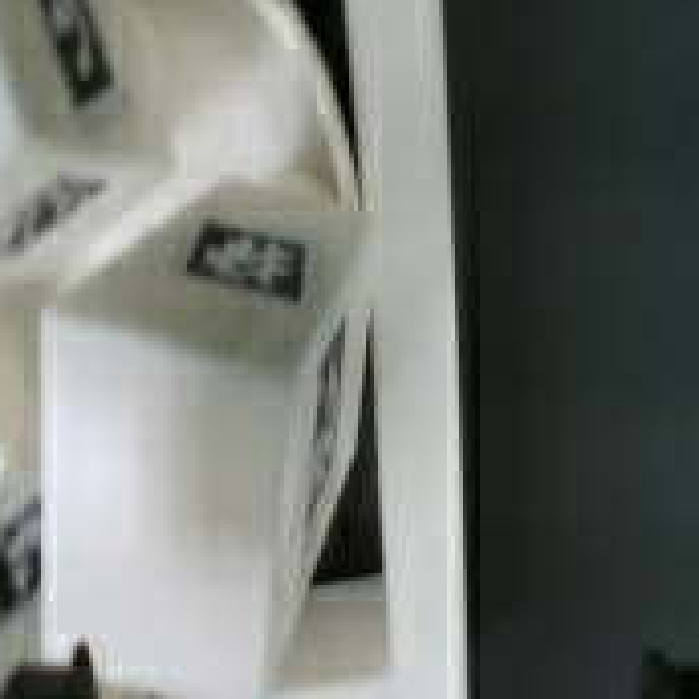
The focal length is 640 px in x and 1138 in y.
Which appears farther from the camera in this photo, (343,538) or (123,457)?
(343,538)

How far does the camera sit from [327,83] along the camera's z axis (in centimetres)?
14.7

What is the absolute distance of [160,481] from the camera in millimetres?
94

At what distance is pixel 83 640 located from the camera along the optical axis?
9.8 cm

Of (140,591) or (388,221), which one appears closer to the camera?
(140,591)

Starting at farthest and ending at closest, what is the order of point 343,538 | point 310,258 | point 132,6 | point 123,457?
point 343,538
point 132,6
point 310,258
point 123,457

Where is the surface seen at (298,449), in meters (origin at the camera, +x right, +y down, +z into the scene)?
(-0.008, 0.009, 0.100)

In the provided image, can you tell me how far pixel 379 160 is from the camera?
0.485 ft

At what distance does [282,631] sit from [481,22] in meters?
0.11

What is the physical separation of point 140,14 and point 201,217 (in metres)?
0.04

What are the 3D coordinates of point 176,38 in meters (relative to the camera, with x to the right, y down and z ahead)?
(-0.043, -0.043, 0.159)

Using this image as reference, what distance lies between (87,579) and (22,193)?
3.6cm

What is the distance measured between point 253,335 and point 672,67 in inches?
5.34

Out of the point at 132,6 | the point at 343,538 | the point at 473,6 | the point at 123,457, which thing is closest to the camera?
the point at 123,457

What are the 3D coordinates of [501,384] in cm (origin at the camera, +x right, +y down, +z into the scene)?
(4.5, 0.6, 19.3)

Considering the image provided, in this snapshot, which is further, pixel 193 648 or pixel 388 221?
pixel 388 221

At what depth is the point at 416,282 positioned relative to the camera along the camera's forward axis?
0.506 feet

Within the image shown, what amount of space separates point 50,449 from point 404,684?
11.3cm

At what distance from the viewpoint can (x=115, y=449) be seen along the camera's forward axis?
9.2cm

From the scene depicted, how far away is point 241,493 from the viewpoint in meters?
0.09

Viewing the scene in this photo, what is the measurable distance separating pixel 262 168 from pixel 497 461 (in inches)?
3.46

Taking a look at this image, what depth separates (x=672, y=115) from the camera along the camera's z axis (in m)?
0.18

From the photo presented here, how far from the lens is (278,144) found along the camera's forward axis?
0.539 feet
